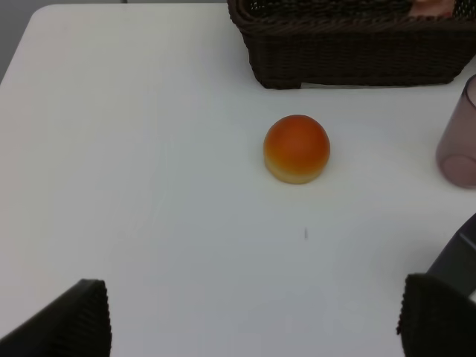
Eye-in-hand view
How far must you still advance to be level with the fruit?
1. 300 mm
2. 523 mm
1
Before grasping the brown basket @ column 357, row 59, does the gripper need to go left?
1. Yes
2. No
2
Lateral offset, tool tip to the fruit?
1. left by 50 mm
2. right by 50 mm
2
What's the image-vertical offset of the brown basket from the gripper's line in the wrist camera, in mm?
Up by 6 mm.
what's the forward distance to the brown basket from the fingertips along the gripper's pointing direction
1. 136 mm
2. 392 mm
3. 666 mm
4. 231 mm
2
